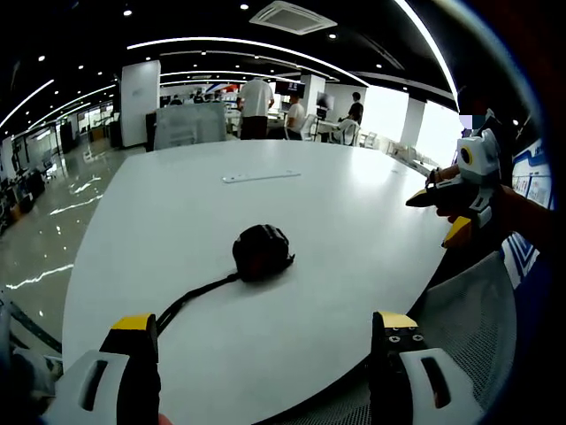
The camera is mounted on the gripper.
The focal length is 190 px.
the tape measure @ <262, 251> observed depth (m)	0.3
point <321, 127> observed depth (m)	4.4
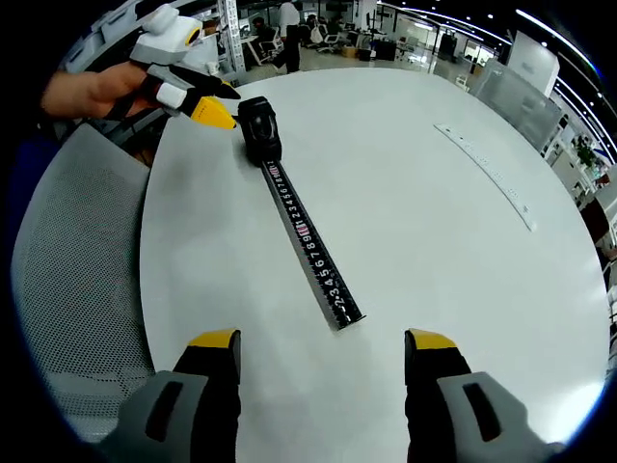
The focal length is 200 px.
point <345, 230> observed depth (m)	0.2
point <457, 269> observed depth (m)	0.2
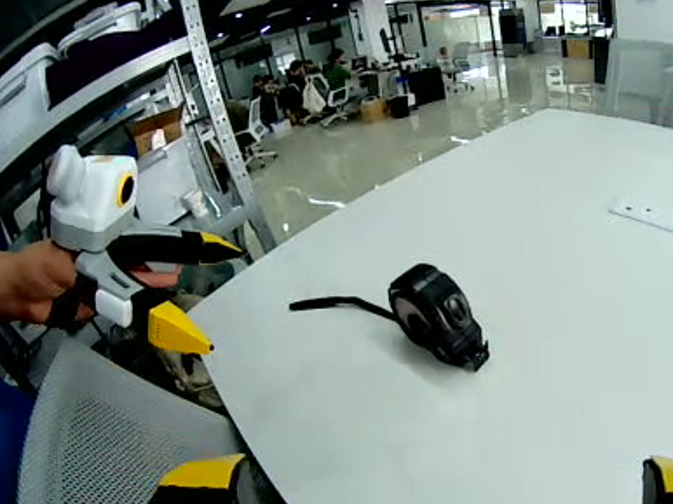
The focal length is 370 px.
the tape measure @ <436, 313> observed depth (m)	0.3
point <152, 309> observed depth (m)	0.2
